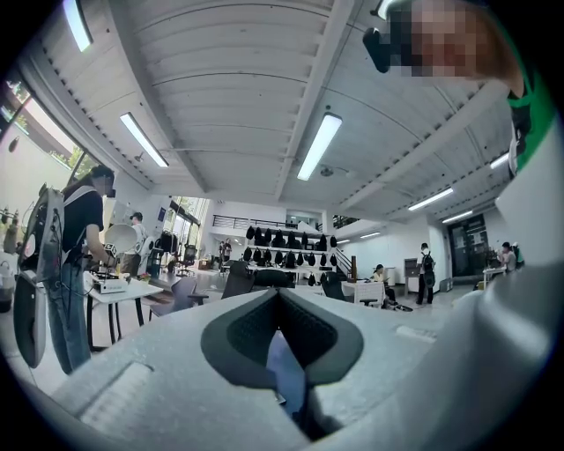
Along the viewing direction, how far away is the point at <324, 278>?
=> 1.66m
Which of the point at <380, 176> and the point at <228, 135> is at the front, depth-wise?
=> the point at <228, 135>
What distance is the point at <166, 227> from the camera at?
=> 4.10m
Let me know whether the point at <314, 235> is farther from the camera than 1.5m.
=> yes
